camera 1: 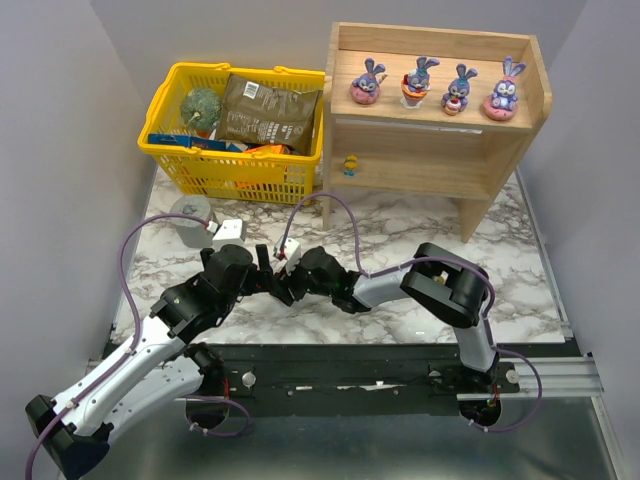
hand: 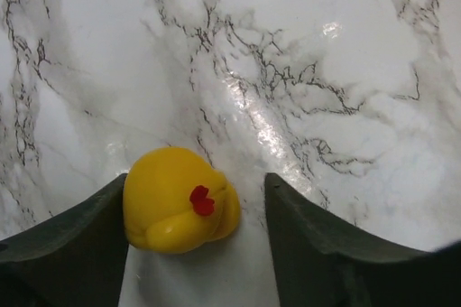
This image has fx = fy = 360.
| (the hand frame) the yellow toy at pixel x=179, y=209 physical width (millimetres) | 36 |
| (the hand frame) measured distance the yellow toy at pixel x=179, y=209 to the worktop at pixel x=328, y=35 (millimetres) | 115 |
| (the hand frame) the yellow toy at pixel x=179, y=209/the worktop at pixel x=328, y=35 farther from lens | worktop |
